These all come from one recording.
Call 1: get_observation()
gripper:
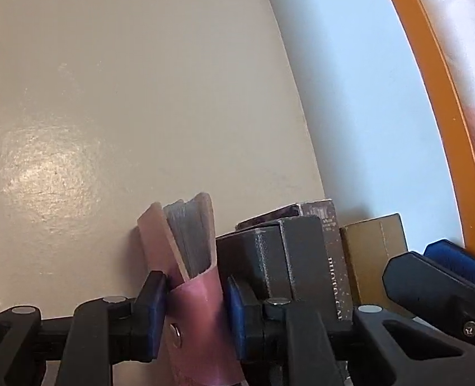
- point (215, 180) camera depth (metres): 0.24
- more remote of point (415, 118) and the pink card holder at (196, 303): point (415, 118)
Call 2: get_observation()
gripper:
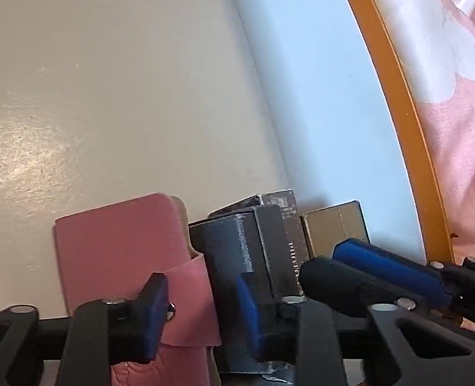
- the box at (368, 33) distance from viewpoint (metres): 0.22
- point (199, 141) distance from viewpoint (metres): 0.26
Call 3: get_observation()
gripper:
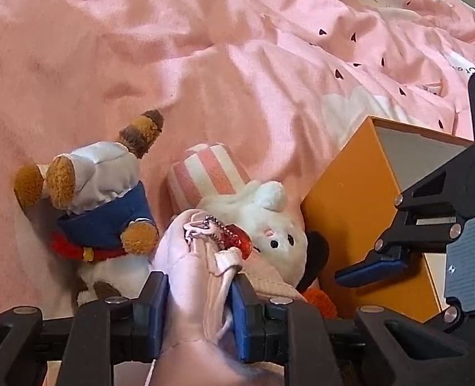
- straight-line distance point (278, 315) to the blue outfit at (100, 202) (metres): 0.10
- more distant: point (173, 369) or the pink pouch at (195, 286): pink pouch at (195, 286)
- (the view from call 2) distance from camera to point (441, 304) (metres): 0.16
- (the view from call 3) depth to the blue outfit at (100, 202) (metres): 0.18
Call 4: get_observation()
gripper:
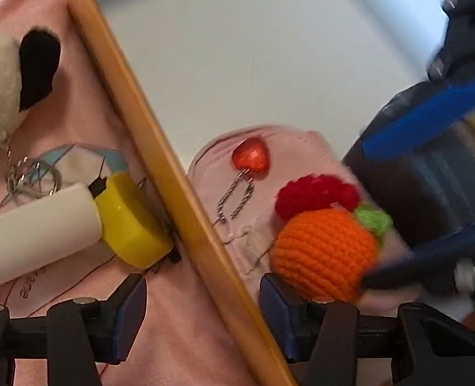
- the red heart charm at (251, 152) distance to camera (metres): 0.21
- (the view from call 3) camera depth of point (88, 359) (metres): 0.07
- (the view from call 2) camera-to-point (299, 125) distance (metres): 0.28
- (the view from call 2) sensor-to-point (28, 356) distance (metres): 0.08
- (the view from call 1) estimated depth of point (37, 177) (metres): 0.19
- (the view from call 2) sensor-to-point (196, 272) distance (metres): 0.14
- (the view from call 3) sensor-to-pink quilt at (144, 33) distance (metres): 0.32
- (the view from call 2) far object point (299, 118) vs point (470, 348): point (299, 118)
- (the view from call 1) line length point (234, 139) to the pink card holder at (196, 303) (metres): 0.13
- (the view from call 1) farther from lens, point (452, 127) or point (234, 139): point (234, 139)
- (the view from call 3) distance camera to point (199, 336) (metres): 0.12
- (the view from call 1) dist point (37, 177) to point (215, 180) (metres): 0.10
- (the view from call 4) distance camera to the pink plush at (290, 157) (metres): 0.22
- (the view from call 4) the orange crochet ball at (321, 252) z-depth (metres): 0.18
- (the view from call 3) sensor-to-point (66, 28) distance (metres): 0.25
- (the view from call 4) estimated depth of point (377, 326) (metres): 0.10
